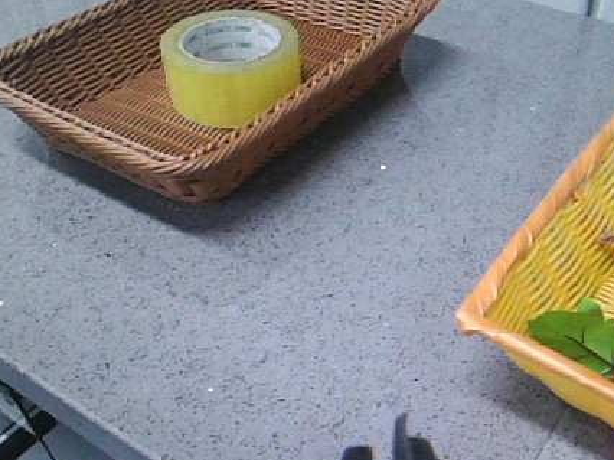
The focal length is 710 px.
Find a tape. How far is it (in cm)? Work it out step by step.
Location: (231, 61)
Endpoints: (165, 74), (299, 61)
Span in the image = sqrt((299 - 165)^2 + (74 - 61)^2) = 135 px
Actual span ≈ 10.6 cm
Distance = focal length * actual span / span in the image = 710 * 10.6 / 135 = 55.7 cm
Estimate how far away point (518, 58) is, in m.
0.684
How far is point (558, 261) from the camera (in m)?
0.422
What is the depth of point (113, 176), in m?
0.556
